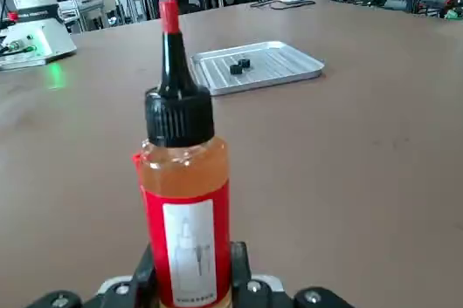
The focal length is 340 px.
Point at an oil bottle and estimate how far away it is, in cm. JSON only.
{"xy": [183, 160], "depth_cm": 10.5}
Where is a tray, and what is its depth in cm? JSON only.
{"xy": [278, 64], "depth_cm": 60.4}
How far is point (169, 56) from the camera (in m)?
0.10
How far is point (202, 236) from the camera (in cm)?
11.3
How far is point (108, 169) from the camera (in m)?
0.35
